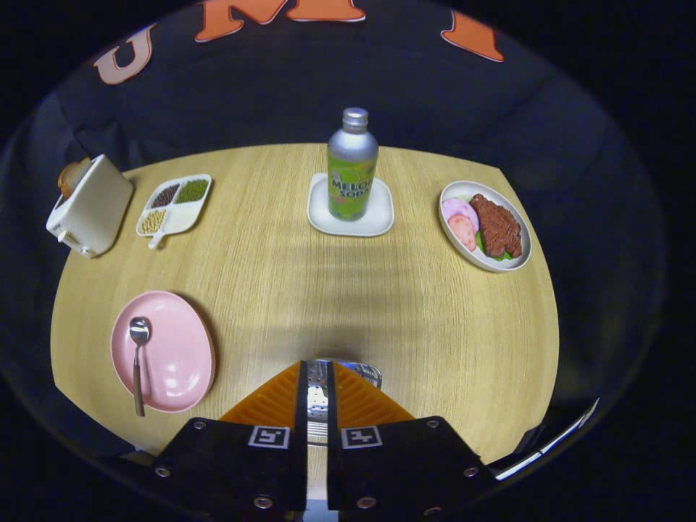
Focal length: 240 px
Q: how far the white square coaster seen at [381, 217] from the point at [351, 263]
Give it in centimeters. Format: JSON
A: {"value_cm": 10.1}
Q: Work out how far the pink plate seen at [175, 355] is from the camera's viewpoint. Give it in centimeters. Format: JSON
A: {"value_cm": 24.5}
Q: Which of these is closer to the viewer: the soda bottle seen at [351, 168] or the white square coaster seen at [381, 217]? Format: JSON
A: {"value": "soda bottle"}
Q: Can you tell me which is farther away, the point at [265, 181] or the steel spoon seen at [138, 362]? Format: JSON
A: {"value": "point at [265, 181]"}
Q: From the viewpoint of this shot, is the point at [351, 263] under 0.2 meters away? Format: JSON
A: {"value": false}
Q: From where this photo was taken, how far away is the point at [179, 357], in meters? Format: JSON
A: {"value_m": 0.244}
